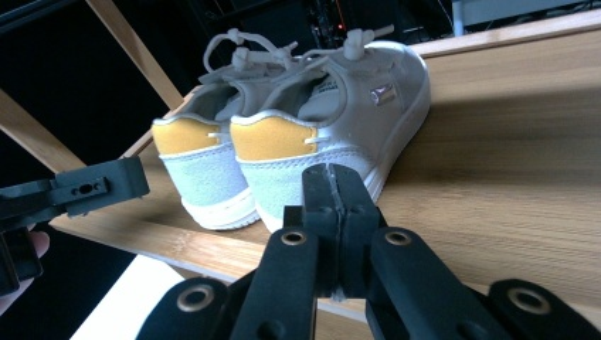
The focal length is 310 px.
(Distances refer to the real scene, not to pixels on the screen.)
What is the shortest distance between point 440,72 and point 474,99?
45mm

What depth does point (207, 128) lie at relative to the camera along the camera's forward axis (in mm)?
146

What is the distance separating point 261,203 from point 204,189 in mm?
42

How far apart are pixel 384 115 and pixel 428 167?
0.041 meters

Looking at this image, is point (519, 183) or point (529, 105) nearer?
point (519, 183)

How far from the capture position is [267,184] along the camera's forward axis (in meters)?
0.117

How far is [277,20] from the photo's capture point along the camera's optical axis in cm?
148.1

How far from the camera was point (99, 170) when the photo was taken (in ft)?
0.536

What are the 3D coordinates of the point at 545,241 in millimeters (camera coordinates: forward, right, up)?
(114, 91, -27)

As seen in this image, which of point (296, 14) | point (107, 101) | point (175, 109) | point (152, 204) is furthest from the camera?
point (296, 14)

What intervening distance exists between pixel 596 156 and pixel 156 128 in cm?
20.0

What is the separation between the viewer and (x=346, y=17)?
1793 mm

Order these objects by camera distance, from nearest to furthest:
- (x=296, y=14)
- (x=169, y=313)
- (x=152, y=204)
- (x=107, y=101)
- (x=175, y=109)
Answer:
(x=169, y=313) → (x=152, y=204) → (x=175, y=109) → (x=107, y=101) → (x=296, y=14)

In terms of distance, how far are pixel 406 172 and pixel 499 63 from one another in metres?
0.112

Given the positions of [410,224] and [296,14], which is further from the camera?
[296,14]

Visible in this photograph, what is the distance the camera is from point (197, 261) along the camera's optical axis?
169 millimetres

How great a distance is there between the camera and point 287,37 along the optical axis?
60.92 inches

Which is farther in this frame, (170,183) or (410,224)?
(170,183)

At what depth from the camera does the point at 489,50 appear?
21.9 cm

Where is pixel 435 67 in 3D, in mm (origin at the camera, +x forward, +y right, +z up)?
(230, 102, 77)

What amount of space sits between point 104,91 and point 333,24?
1.284 meters

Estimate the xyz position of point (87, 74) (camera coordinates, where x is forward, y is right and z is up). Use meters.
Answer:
(0.964, -0.672, 0.301)

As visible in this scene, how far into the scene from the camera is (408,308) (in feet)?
0.178
